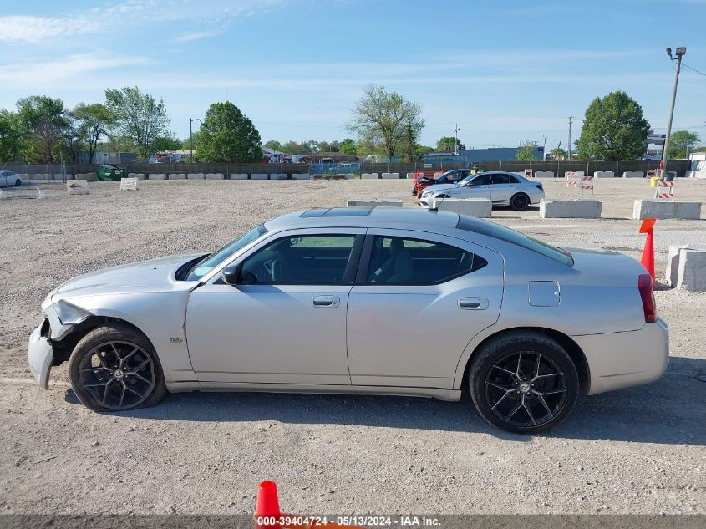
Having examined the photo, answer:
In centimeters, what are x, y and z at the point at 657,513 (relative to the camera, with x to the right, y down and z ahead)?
(169, 138, 318)

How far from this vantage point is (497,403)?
4090 mm

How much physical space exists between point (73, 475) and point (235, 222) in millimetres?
14890

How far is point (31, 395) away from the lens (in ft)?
15.9

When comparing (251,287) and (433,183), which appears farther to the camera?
(433,183)

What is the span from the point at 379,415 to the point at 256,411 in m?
0.98

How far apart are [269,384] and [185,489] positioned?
3.45 feet

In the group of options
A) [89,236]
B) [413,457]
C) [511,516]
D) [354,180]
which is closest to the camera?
[511,516]

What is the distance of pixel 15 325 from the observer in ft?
23.0

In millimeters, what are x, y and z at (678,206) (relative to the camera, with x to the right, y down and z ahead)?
(9499, -1709, 16734)

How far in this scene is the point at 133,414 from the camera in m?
4.47

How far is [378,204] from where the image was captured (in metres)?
18.1

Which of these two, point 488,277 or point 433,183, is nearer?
point 488,277

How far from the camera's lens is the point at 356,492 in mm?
3418

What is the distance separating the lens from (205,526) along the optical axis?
3.13 meters

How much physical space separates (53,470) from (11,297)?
571cm

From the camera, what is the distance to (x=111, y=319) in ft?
15.0

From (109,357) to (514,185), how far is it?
61.5 ft

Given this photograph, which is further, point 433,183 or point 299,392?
point 433,183

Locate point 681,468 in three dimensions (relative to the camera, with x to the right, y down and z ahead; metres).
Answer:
(2.08, 1.29, 3.63)

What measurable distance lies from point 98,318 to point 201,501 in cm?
189

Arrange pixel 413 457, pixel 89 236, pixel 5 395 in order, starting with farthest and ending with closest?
pixel 89 236 > pixel 5 395 > pixel 413 457

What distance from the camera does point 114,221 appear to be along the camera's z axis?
1928 centimetres
